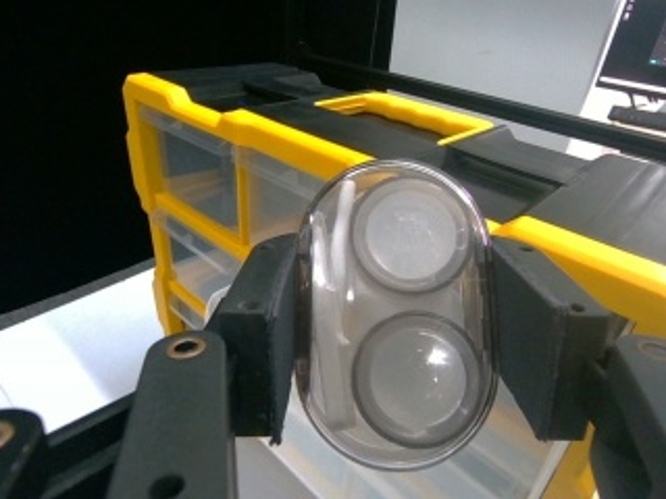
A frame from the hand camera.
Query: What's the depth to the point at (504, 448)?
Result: ~0.220 metres.
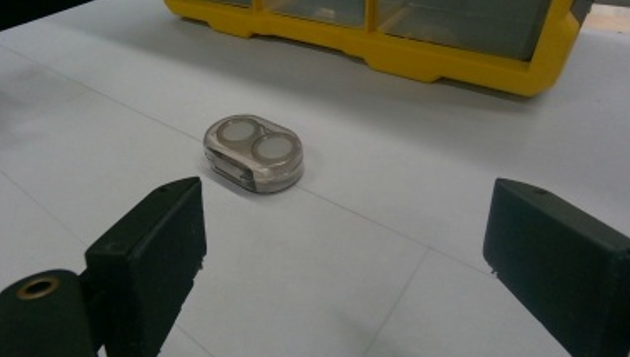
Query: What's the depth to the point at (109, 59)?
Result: ~0.352 metres.
